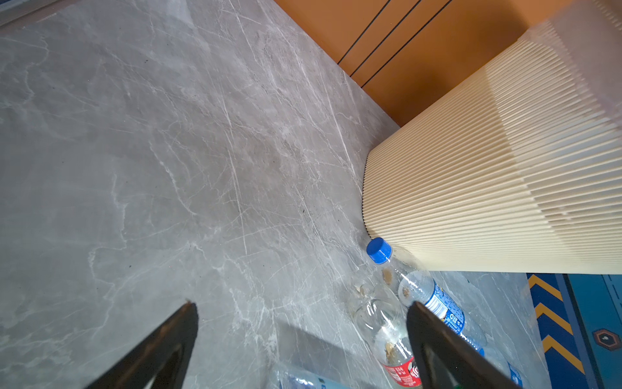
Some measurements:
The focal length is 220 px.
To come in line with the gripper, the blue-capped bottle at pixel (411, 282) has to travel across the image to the left.
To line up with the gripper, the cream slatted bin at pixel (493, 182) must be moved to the left in this image.
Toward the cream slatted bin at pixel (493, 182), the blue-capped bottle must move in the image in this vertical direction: up.
